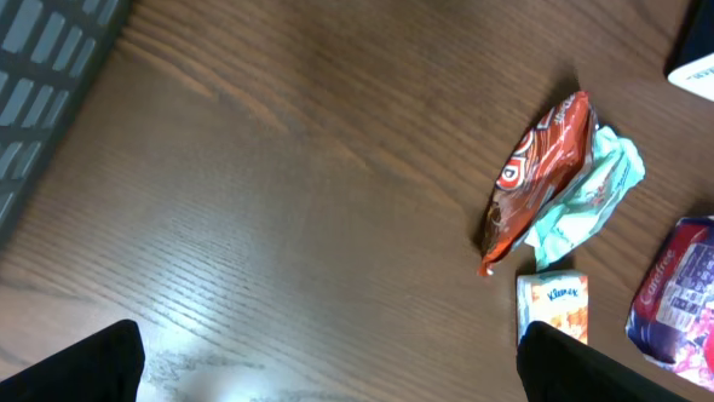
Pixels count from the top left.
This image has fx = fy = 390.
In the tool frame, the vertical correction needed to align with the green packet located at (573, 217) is 7 cm down.
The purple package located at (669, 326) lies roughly 36 cm from the fingertips.
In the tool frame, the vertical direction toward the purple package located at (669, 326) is down.
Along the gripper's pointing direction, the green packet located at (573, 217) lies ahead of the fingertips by 20 cm.
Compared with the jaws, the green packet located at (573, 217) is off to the right.
